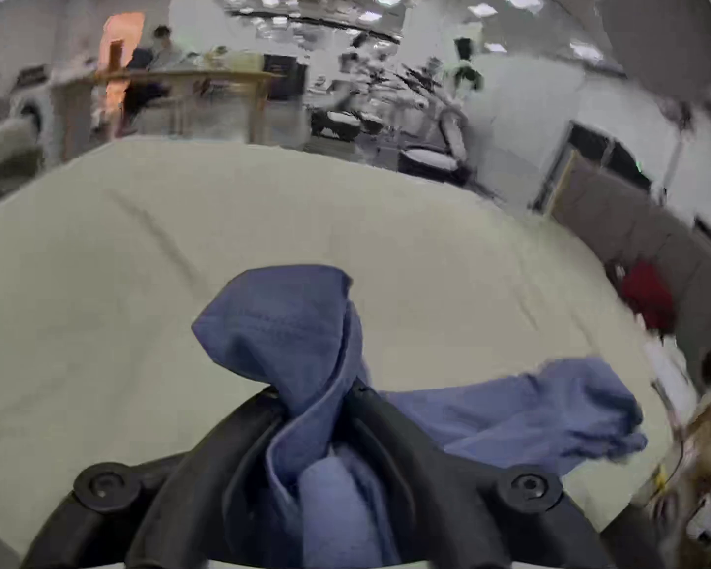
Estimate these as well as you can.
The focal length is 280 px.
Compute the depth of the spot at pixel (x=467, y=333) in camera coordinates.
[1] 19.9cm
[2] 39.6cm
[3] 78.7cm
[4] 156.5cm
2
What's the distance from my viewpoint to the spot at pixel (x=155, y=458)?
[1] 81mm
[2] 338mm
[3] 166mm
3
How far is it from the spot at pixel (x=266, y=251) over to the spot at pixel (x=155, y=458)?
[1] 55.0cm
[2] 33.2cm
2
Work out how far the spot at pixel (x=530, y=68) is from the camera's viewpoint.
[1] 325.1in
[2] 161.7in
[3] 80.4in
3
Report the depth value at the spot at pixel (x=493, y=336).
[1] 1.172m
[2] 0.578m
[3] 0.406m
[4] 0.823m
3
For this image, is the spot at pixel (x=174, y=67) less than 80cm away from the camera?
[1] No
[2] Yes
1
